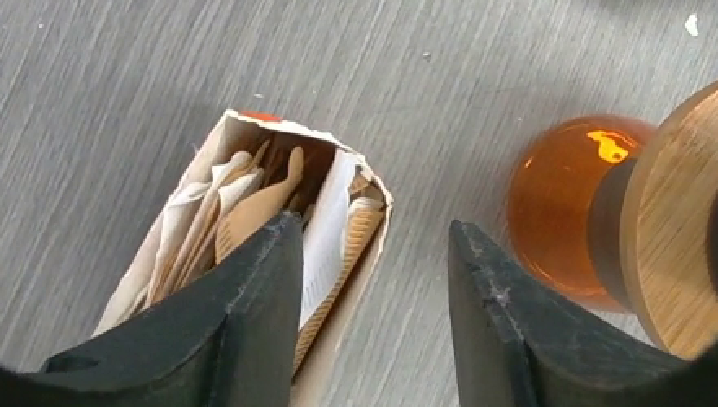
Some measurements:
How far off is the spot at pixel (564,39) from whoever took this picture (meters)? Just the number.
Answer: 0.324
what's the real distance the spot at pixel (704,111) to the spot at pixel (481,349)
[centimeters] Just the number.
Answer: 12.7
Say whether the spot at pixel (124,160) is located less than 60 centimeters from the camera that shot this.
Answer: yes
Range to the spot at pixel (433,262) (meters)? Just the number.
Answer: 0.329
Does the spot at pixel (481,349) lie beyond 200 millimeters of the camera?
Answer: no
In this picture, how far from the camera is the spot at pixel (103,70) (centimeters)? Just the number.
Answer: 31.1
